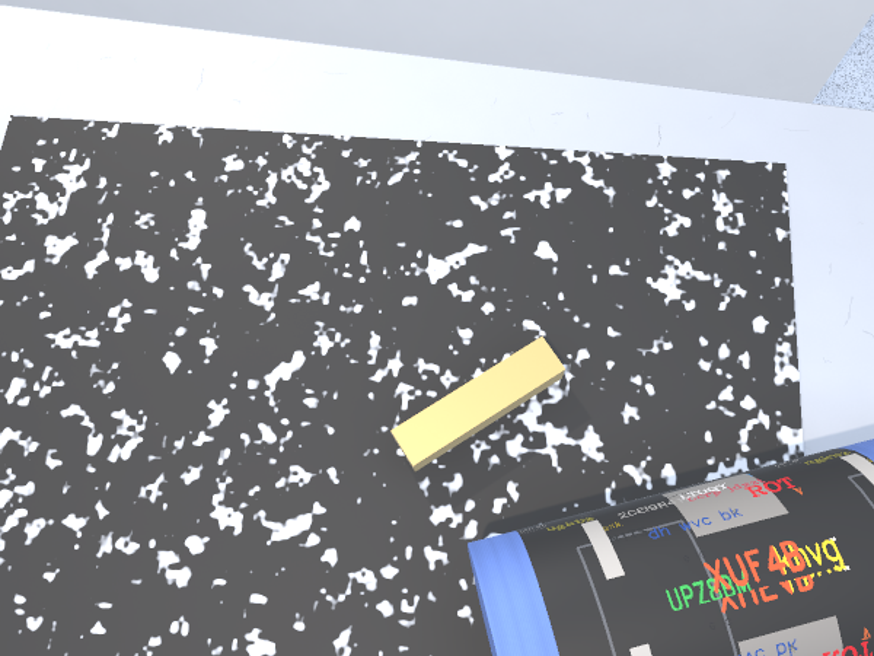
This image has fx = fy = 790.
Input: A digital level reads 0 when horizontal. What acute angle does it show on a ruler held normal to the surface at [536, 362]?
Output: 90°
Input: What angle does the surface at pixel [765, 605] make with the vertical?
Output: 89°
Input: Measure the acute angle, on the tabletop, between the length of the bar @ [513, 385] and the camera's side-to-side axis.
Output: 32°
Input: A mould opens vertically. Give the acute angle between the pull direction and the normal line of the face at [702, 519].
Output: 42°
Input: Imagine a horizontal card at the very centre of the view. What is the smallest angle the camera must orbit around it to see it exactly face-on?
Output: 20°
